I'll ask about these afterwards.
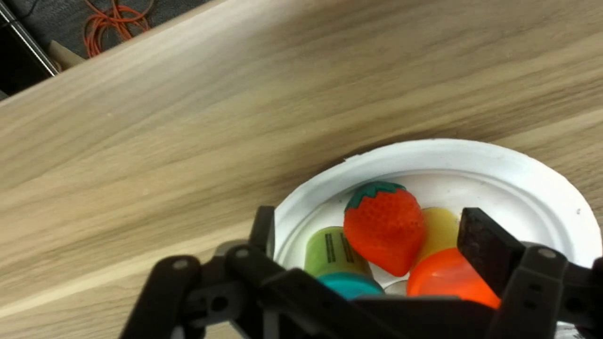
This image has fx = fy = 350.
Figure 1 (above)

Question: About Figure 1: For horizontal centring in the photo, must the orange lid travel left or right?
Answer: Left

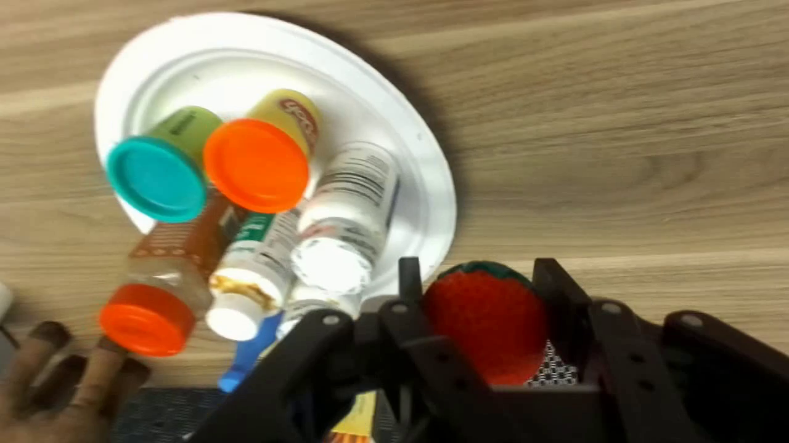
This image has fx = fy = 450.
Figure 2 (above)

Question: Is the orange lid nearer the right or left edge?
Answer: Left

